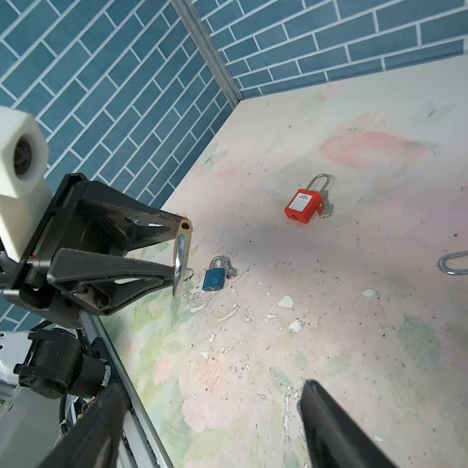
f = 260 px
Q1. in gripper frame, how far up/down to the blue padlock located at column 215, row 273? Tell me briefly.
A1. The gripper should go 16.2 centimetres down.

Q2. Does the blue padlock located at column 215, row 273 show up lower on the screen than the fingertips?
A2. No.

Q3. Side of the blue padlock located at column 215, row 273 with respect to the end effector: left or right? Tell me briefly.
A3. Easy: right.

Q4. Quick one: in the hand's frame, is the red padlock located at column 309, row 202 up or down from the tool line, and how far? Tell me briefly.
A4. The gripper should go 4.1 centimetres down.

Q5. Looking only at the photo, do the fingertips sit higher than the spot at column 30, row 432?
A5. Yes.

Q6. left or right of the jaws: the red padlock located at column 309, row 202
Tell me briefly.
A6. Pretty sure it's right.

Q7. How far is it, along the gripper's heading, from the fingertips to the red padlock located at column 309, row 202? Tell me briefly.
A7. 33.1 centimetres ahead.

